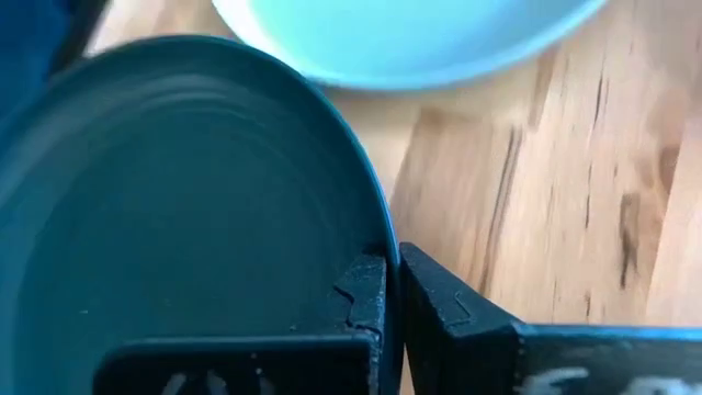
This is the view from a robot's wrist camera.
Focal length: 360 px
From the viewpoint of this photo, pixel (87,130) is 13.2 centimetres away.
Pixel (660,85) and pixel (405,181) sit about 9.5 centimetres from each other.
Pixel (626,89) lies at roughly 12.6 centimetres from the camera.
The distance between the lens and pixel (660,85) is 12.4 centimetres.
